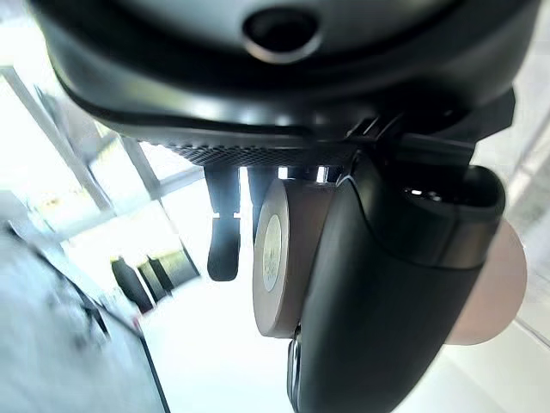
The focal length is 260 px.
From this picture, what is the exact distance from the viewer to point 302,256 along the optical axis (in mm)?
84

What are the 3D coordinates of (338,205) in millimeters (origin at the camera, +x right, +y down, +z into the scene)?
(13, -3, 69)

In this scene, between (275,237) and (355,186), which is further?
(275,237)

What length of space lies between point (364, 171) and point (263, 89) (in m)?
0.029

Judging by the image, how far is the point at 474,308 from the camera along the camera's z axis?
9.4cm

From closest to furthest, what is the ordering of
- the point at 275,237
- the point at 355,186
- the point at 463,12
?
the point at 463,12 → the point at 355,186 → the point at 275,237

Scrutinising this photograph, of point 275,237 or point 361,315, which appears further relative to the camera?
point 275,237

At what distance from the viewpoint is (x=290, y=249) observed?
3.34 inches

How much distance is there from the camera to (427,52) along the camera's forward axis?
0.156ft

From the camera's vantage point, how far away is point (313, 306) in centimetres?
7.9

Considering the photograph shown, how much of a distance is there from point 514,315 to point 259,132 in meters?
0.116

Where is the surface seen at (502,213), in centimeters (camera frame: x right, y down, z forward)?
(4.6, -0.1, 5.6)

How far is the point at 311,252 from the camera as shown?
0.275ft

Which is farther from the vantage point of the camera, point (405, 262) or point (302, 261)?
point (302, 261)

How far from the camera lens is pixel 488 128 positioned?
61 millimetres

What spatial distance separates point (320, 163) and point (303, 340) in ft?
0.188

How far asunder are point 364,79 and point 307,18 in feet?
0.052

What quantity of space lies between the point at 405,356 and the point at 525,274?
2.87 inches

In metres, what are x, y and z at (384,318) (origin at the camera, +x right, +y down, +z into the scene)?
(0.024, 0.025, 0.064)

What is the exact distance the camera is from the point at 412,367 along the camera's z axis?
0.067 meters

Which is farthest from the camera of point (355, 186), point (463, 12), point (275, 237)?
point (275, 237)

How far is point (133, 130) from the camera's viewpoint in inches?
2.48

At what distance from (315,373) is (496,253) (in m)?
0.077
